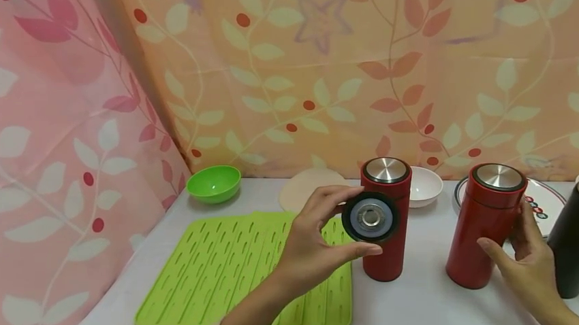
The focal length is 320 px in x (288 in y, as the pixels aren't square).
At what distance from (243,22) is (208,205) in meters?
0.408

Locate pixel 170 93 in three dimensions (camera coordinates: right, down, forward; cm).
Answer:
(-23.1, -15.2, 65.4)

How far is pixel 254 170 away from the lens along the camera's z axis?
2.581 feet

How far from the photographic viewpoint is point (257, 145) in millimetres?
724

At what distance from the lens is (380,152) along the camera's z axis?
2.161 ft

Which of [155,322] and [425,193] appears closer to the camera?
[155,322]

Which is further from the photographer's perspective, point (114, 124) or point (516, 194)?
point (114, 124)

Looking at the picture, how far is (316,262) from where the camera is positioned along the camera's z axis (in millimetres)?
314

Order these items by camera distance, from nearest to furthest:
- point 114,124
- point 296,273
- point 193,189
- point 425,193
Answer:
point 296,273 < point 114,124 < point 425,193 < point 193,189

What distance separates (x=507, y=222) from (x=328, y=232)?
22.9 centimetres

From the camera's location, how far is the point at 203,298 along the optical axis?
523mm

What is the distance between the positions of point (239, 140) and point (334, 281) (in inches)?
15.12

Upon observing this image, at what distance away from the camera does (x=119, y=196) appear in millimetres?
585

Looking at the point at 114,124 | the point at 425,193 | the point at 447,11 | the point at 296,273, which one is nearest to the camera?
the point at 296,273

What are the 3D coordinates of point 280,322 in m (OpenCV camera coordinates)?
(-0.012, 0.254, 0.468)

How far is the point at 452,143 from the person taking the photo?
61.4cm

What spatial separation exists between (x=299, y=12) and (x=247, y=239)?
451 mm

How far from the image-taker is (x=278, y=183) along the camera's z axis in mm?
734

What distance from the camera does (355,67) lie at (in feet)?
1.831

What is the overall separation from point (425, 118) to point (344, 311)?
40.5cm

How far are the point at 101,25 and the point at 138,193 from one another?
31.5 cm

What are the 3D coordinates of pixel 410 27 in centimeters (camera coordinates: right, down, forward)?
(19.6, -24.4, 49.1)
